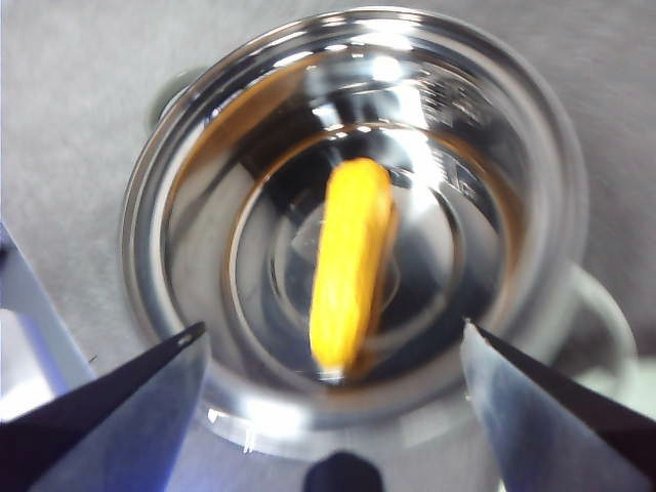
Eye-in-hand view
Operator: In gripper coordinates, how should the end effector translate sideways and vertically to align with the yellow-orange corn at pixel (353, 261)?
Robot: Right 10 mm, then down 34 mm
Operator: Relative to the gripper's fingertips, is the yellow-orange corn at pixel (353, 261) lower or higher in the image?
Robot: Higher
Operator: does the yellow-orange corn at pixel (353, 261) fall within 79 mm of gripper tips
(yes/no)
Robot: No
